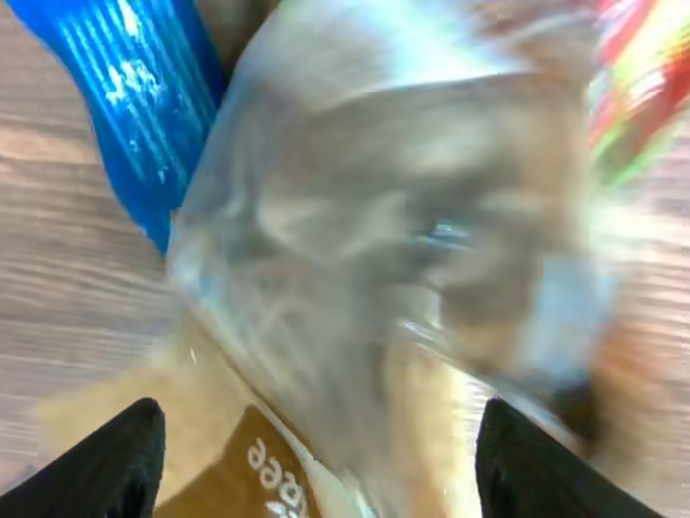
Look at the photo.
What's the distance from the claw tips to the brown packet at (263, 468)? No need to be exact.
6 centimetres.
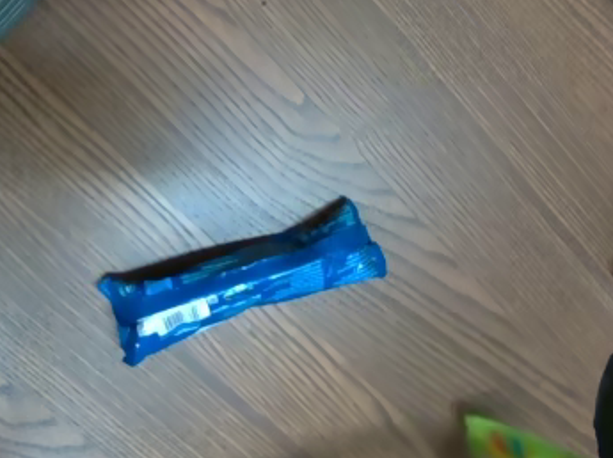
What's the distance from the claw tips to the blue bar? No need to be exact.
30 centimetres.
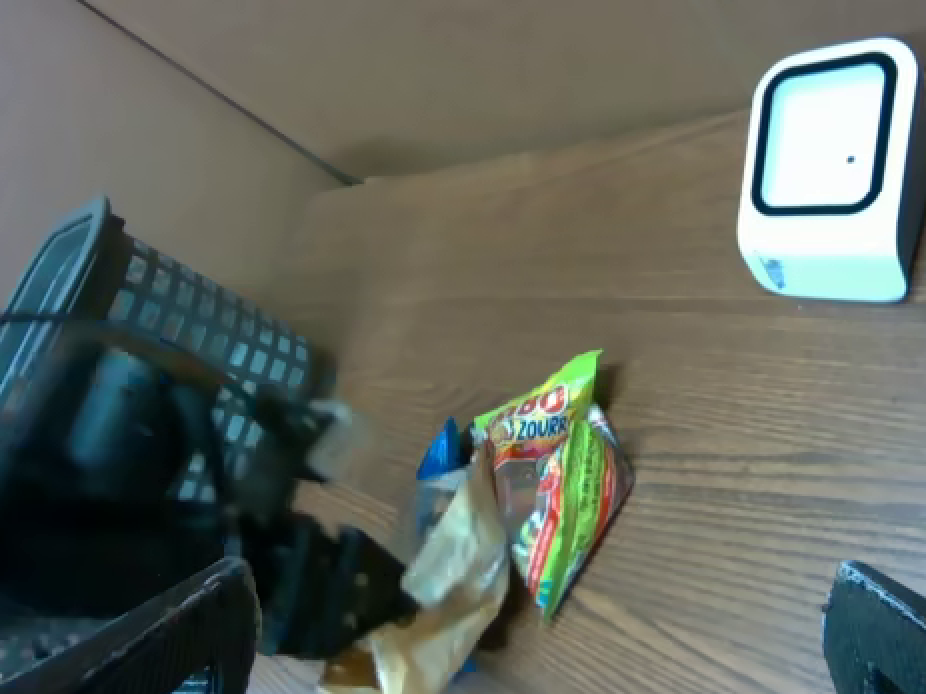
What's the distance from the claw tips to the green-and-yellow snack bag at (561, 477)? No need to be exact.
33 centimetres.
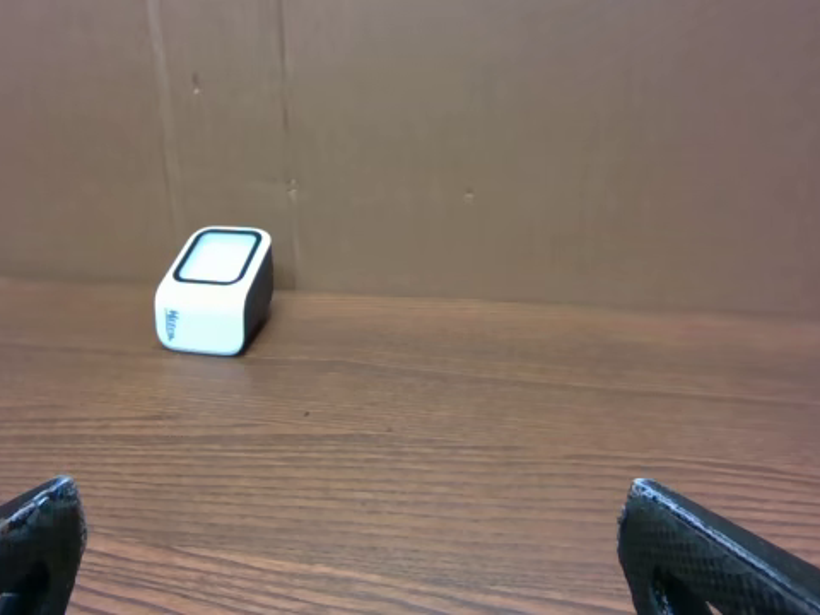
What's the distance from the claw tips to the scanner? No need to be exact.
43 centimetres.
